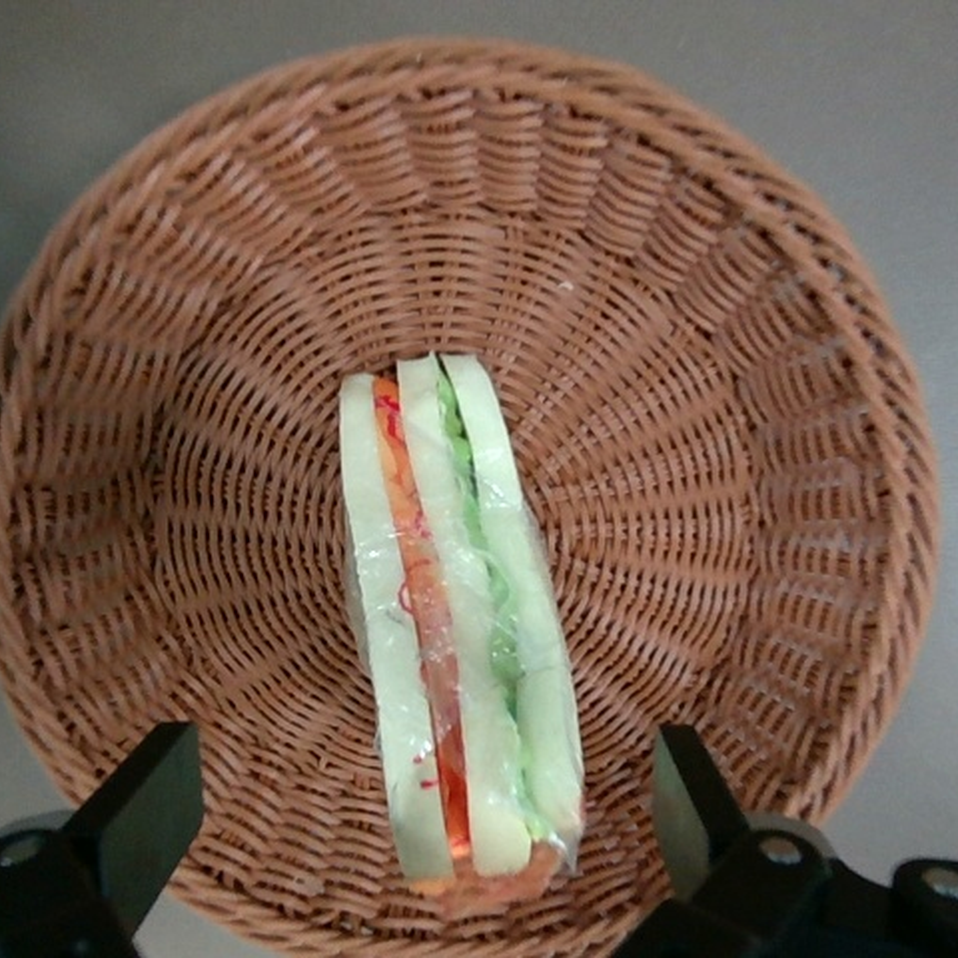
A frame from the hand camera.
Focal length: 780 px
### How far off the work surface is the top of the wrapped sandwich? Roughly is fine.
12 cm

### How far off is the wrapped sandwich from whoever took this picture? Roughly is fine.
20 cm

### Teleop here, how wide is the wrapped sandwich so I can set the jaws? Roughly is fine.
5 cm

